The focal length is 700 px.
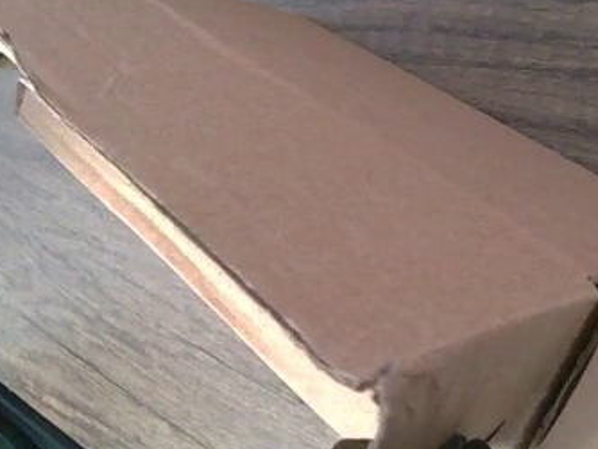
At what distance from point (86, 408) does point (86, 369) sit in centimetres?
2.0

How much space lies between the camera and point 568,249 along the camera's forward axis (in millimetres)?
115

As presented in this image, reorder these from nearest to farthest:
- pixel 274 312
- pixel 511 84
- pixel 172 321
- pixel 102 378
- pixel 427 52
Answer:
pixel 274 312
pixel 511 84
pixel 427 52
pixel 172 321
pixel 102 378

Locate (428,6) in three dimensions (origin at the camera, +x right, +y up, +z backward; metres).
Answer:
(0.042, 0.071, -0.224)

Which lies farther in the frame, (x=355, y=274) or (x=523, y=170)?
(x=523, y=170)

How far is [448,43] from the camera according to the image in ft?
0.719

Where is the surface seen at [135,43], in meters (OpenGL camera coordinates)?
(-0.033, 0.037, -0.148)

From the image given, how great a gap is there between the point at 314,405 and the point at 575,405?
13.7 cm

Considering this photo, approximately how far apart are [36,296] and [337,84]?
0.290 m

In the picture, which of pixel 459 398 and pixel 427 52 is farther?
pixel 427 52

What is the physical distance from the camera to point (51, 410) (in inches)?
15.67

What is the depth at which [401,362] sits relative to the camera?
2.91 inches

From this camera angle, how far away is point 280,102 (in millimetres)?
140

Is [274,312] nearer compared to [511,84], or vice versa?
[274,312]

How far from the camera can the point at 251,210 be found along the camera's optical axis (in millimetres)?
97

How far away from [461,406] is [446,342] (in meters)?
0.012

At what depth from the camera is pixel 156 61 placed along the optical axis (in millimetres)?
141

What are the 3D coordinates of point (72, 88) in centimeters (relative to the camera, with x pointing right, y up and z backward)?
(-3.7, 2.2, -12.1)

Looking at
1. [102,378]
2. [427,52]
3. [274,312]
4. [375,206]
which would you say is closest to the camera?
[274,312]

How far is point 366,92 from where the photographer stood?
0.176 meters

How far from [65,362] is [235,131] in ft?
0.989

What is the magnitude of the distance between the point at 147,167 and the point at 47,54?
4.3 cm

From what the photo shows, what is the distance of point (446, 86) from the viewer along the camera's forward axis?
0.720 feet
